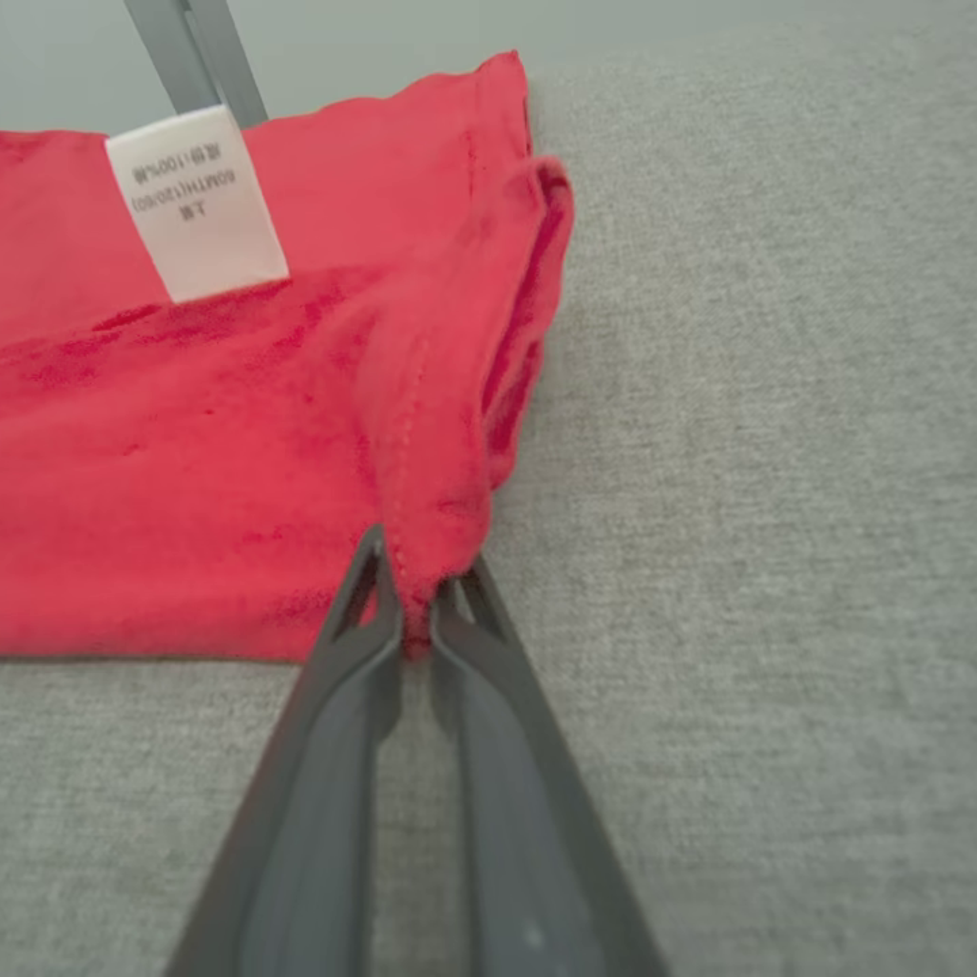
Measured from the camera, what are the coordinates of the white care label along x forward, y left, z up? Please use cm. (12.7, 4.0, 6.1)
